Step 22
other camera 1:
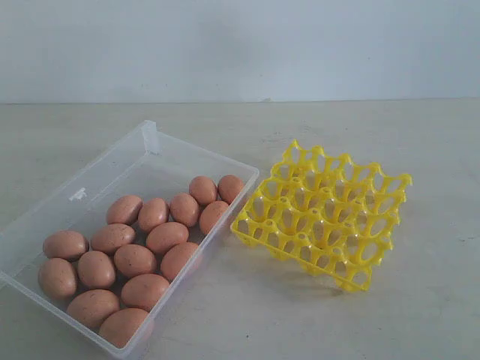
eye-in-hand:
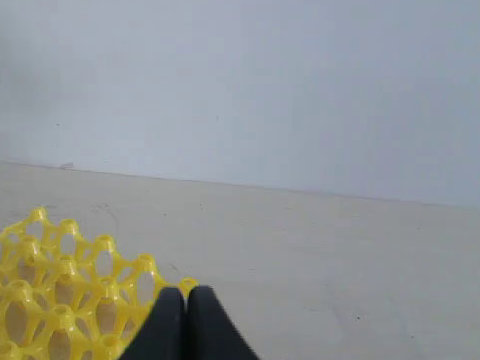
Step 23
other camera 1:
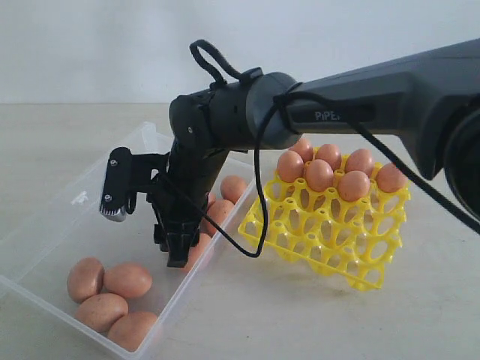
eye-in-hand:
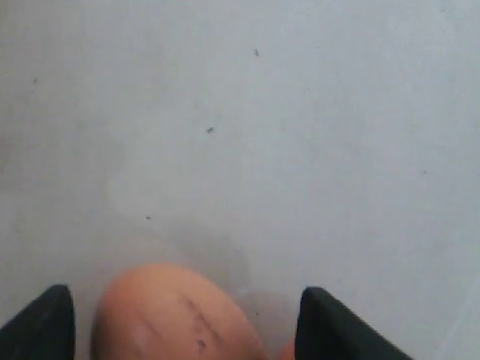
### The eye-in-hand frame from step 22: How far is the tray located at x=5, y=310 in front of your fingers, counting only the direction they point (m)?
Looks like 0.235m.

